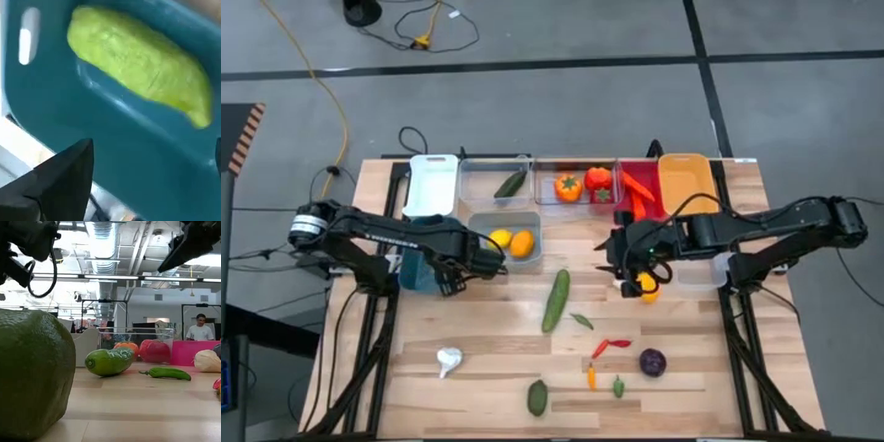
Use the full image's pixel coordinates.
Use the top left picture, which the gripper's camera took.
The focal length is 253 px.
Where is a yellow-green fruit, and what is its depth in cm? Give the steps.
Location: (141, 65)
Opposite edges: (70, 16), (211, 102)
Size in the image = √((211 - 70)² + (102 - 16)²) = 165 px
True size ≈ 11.6 cm
Depth = focal length · true size / size in the image = 253 · 11.6 / 165 = 17.8 cm
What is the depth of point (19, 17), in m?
0.16
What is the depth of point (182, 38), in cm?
18.7
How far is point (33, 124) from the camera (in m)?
0.21
